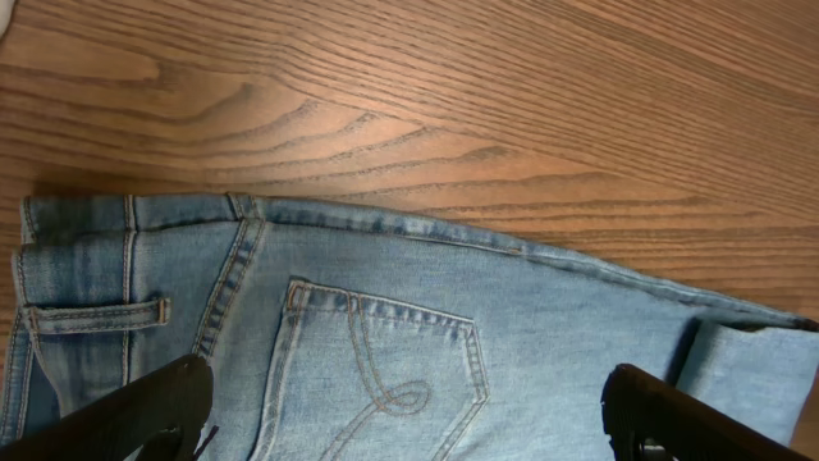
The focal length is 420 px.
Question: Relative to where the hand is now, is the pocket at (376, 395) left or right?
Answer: Going by the photo, left.

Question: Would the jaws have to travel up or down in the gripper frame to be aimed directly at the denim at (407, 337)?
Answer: Move the gripper down.

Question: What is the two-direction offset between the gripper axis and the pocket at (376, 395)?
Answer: It's 20 mm left and 126 mm down.

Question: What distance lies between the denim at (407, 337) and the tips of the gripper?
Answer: Looks like 160 mm.

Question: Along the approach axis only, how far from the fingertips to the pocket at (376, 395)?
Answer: The pocket at (376, 395): 110 mm.

